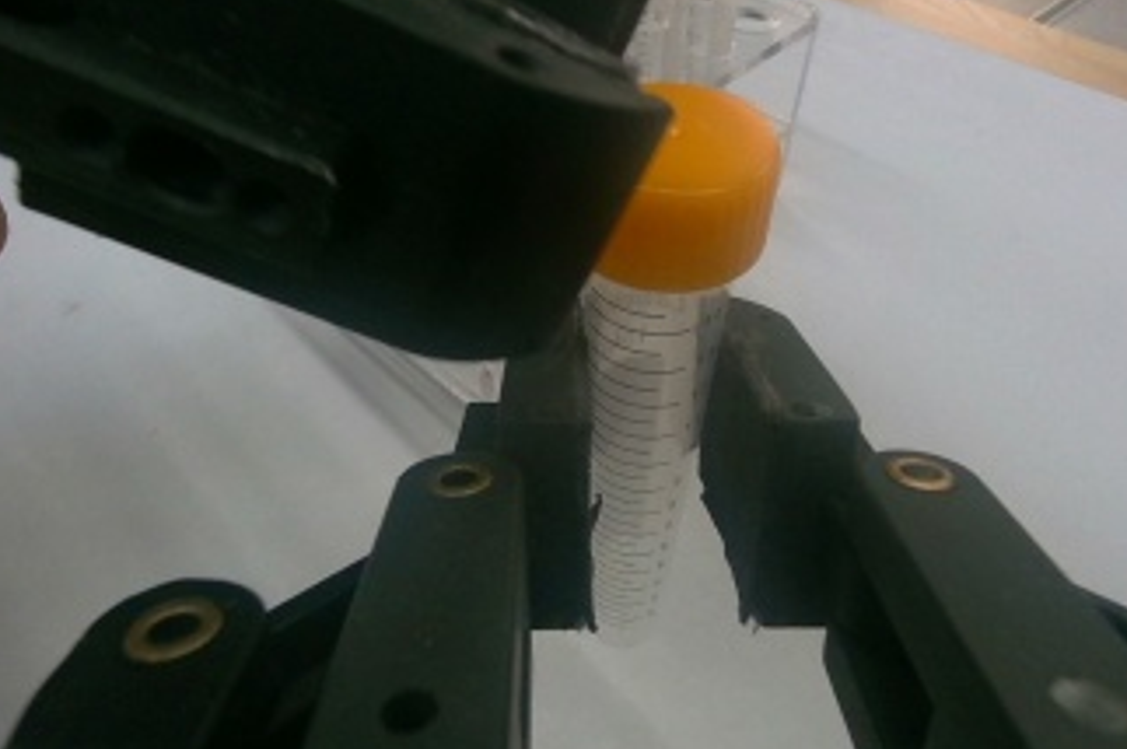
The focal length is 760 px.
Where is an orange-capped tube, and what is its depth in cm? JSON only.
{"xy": [638, 376], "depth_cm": 8.6}
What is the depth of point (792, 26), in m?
0.244
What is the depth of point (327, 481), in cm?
21.5
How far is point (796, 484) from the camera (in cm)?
7.8
